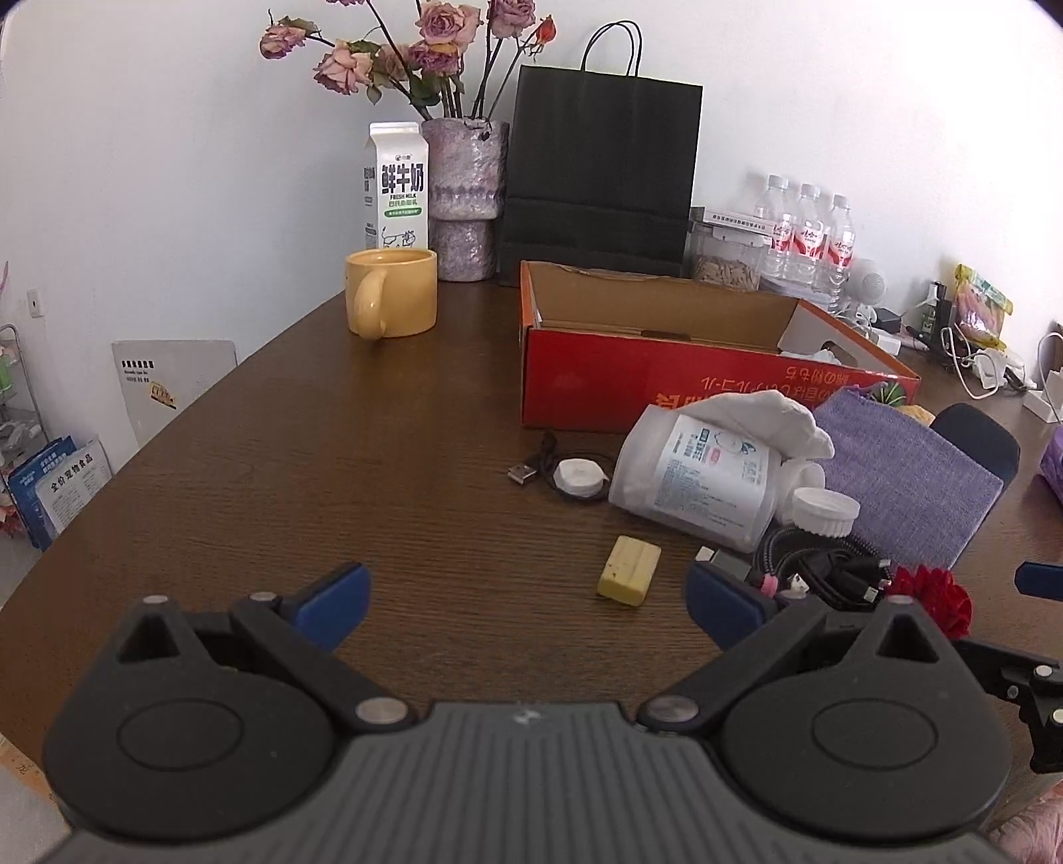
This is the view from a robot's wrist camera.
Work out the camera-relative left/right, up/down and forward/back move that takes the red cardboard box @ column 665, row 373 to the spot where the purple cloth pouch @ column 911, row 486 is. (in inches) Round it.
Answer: right by 5 inches / down by 3 inches / back by 3 inches
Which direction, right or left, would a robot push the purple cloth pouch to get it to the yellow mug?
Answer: left
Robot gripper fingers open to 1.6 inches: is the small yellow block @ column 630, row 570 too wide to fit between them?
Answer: no
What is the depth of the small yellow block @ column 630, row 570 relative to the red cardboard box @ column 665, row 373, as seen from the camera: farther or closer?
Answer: closer
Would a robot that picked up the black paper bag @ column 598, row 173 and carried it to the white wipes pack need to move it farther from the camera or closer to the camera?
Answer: closer
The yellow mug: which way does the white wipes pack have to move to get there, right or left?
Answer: left
